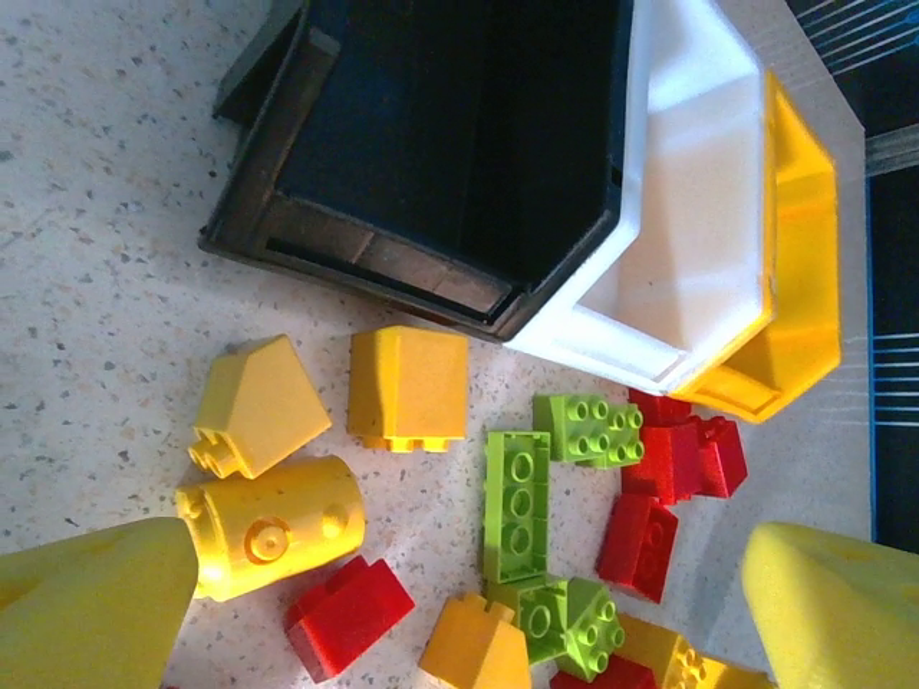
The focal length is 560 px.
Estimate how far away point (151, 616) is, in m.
0.08
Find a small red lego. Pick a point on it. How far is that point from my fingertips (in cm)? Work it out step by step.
Where the fingertips would meet: pixel (467, 549), depth ≈ 9.3 cm
Small red lego: pixel (342, 616), depth ≈ 16.9 cm
Ahead = object depth - fingertip depth = 16.9 - 9.3 = 7.6 cm
Right of the fingertips ≈ -3.7 cm
Down from the fingertips ≈ 4.9 cm
Straight-line distance = √(ahead² + right² + down²) = √(7.6² + (-3.7)² + 4.9²) = 9.8 cm
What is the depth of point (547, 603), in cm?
24.6
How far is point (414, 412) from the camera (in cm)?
19.0
